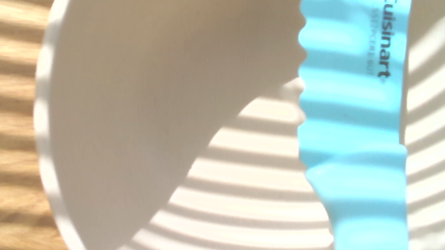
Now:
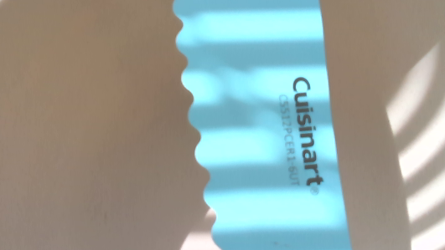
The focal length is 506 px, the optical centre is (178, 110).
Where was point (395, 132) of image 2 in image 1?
[411, 71]
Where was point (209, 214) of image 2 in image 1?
[238, 116]
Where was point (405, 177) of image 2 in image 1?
[411, 109]
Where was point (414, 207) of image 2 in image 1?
[413, 134]
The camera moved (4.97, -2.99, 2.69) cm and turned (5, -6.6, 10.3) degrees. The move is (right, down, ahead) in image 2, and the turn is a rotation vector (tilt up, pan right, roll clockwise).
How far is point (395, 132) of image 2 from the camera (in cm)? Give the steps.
Match in image 1: (411, 71)
Lens distortion: small
With the camera's turn undone = (411, 71) rotated by (-5, 6.6, -10.3) degrees = (476, 65)
Parallax in x = 476 - 395 = 81 px
Pixels from centre = 476 - 178 = 298 px
Depth = (focal length * move right - pixels from centre * move ahead) / parallax = (506 * 4.97 - 298 * 2.69) / 81 = (2514.82 - 801.62) / 81 = 1713.2 / 81 = 21.2 cm
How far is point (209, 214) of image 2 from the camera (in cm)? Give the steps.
Match in image 1: (238, 116)
Lens distortion: small
With the camera's turn undone = (238, 116) rotated by (-5, 6.6, -10.3) degrees = (302, 144)
Parallax in x = 302 - 209 = 93 px
Pixels from centre = 302 - 178 = 124 px
Depth = (focal length * move right - pixels from centre * move ahead) / parallax = (506 * 4.97 - 124 * 2.69) / 93 = (2514.82 - 333.56) / 93 = 2181.26 / 93 = 23.5 cm
